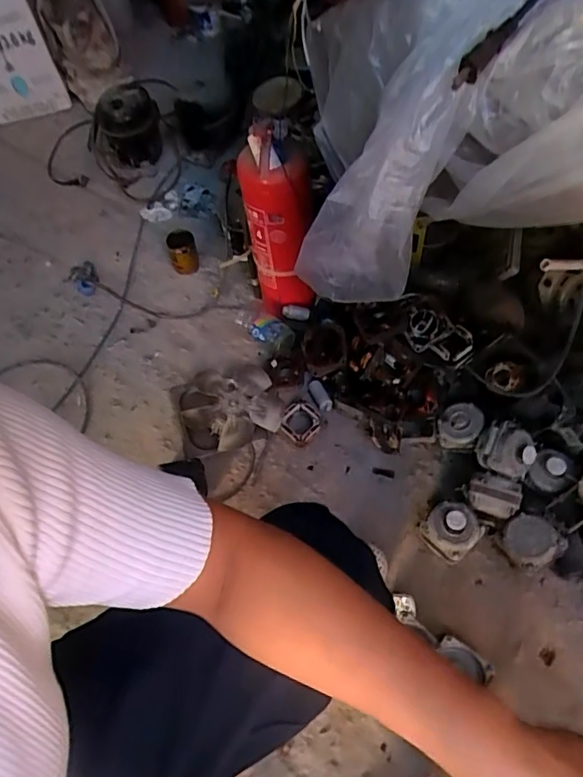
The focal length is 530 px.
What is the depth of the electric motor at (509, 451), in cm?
87.5
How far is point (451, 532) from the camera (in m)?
0.833
